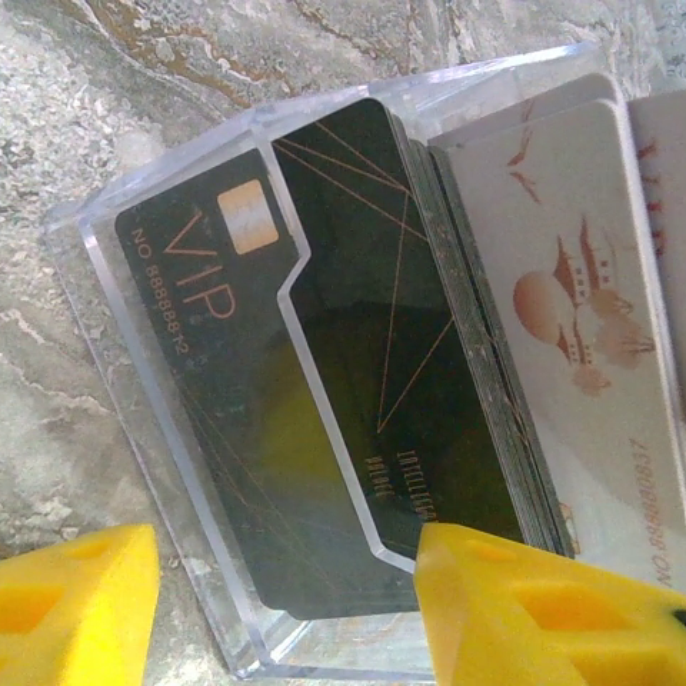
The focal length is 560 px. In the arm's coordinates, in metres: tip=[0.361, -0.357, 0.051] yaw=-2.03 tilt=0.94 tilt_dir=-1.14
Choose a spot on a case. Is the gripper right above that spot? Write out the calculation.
Case: at (102, 286)
Spot straight below the gripper: (186, 538)
Error right in the image ≈ -0.023 m
Error up in the image ≈ 0.050 m
Image right, in the arm's axes = (cos(yaw), sin(yaw)) = (cos(-2.03), sin(-2.03)) = (-0.443, -0.896)
Image up, in the arm's axes = (-sin(yaw), cos(yaw)) = (0.896, -0.443)
Move = error right · image right + error up · image up = -0.023 · (-0.443, -0.896) + 0.050 · (0.896, -0.443) = (0.055, -0.002) m
Target = tip + move = (0.361, -0.357) + (0.055, -0.002) = (0.416, -0.359) m
Distance to move = √(0.055² + (-0.002)²) = 0.055 m
Lined up (within 0.02 m)? 0.055 ≥ 0.02, so no
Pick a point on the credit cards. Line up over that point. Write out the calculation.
Credit cards: at (359, 358)
Spot straight below the gripper: (186, 538)
Error right in the image ≈ 0.008 m
Error up in the image ≈ 0.033 m
Image right, in the arm's axes = (cos(yaw), sin(yaw)) = (cos(-2.03), sin(-2.03)) = (-0.443, -0.896)
Image up, in the arm's axes = (-sin(yaw), cos(yaw)) = (0.896, -0.443)
Move = error right · image right + error up · image up = 0.008 · (-0.443, -0.896) + 0.033 · (0.896, -0.443) = (0.026, -0.022) m
Target = tip + move = (0.361, -0.357) + (0.026, -0.022) = (0.387, -0.379) m
Distance to move = √(0.026² + (-0.022)²) = 0.034 m
Lined up already (within 0.02 m)? 0.034 ≥ 0.02, so no
